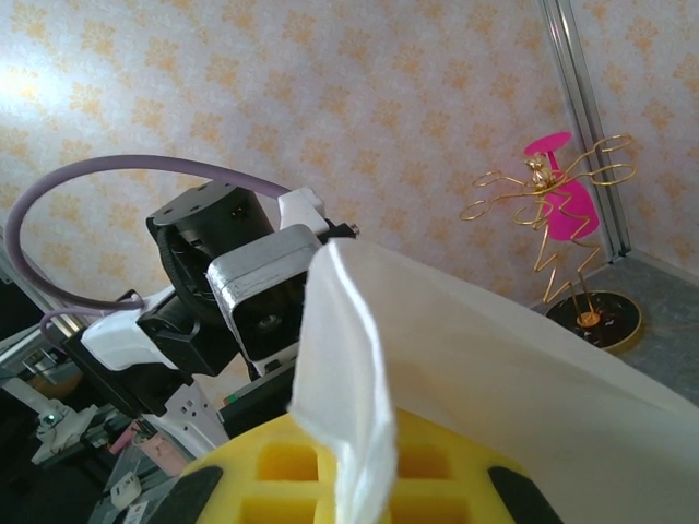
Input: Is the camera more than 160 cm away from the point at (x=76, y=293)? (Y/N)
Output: N
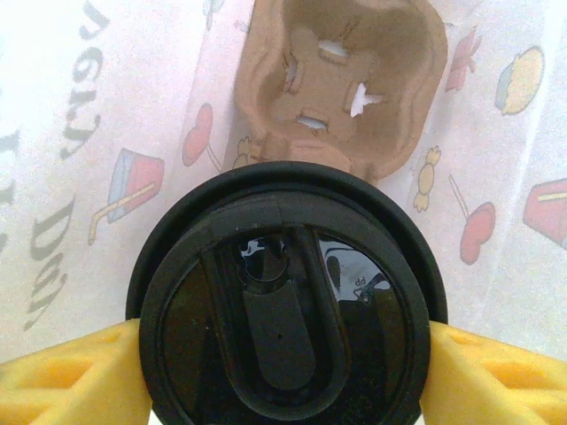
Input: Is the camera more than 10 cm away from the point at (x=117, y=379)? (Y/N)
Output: N
